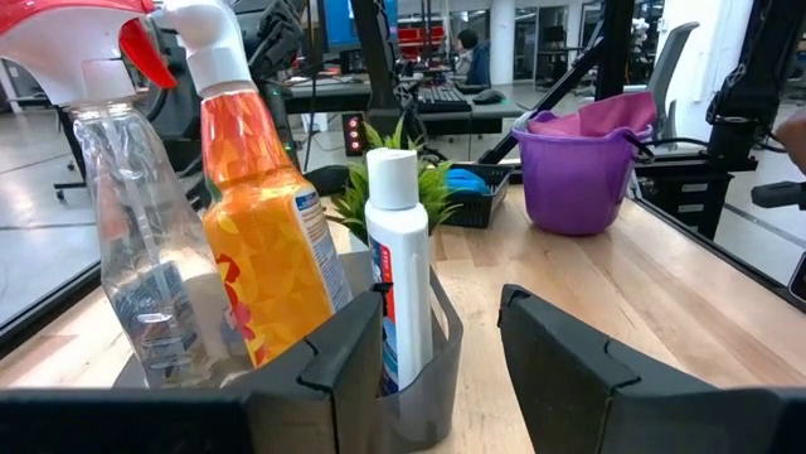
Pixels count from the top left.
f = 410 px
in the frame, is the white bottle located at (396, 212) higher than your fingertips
Yep.

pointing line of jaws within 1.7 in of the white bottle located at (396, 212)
yep

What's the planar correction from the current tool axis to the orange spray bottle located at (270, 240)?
The in-plane displacement from the gripper axis to the orange spray bottle located at (270, 240) amounts to 8.2 cm to the left and 2.2 cm down.

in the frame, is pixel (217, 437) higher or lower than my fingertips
In the frame, pixel (217, 437) appears lower than the fingertips.

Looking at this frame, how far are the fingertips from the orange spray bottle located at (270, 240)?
Around 13.4 cm to the orange spray bottle located at (270, 240).

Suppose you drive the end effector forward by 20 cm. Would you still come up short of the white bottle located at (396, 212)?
nope

